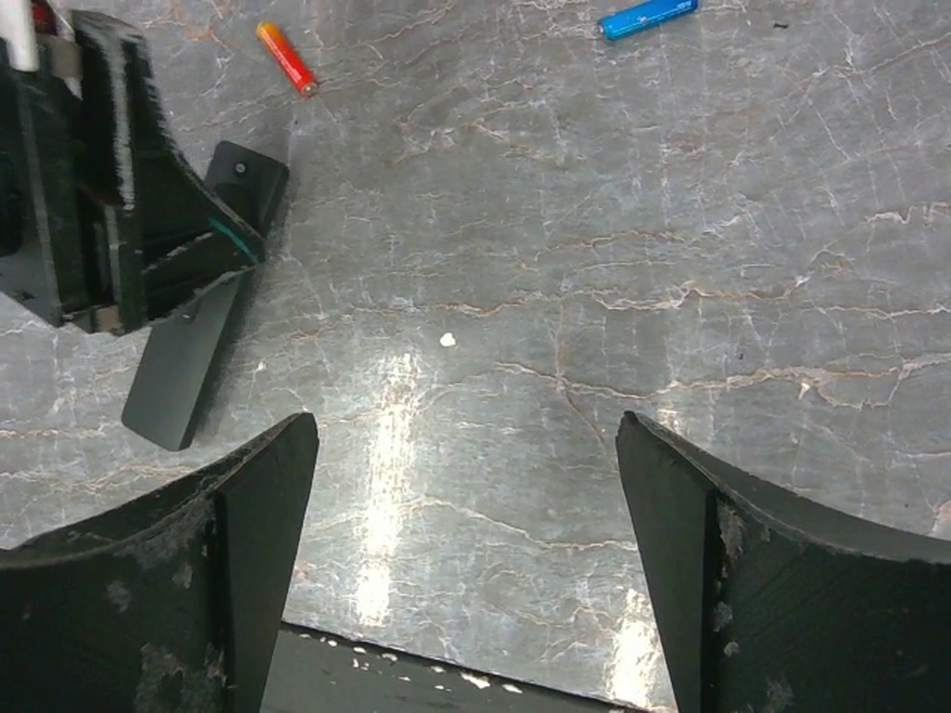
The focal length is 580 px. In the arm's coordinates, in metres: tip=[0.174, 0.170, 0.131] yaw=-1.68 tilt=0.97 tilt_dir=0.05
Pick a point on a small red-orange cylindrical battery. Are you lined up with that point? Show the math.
Small red-orange cylindrical battery: at (272, 37)
Where the gripper would land if lowered vertically: (525, 413)
Offset right in the image ≈ -0.122 m
Offset up in the image ≈ 0.190 m
Image right, in the arm's axes = (cos(yaw), sin(yaw)) = (cos(-1.68), sin(-1.68)) = (-0.109, -0.994)
Image up, in the arm's axes = (-sin(yaw), cos(yaw)) = (0.994, -0.109)
Move = offset right × image right + offset up × image up = -0.122 × (-0.109, -0.994) + 0.190 × (0.994, -0.109) = (0.202, 0.101) m
Goal = tip + move = (0.174, 0.170) + (0.202, 0.101) = (0.376, 0.271) m
Length of the move = √(0.202² + 0.101²) = 0.226 m
Lined up (within 0.02 m)? 0.226 ≥ 0.02, so no
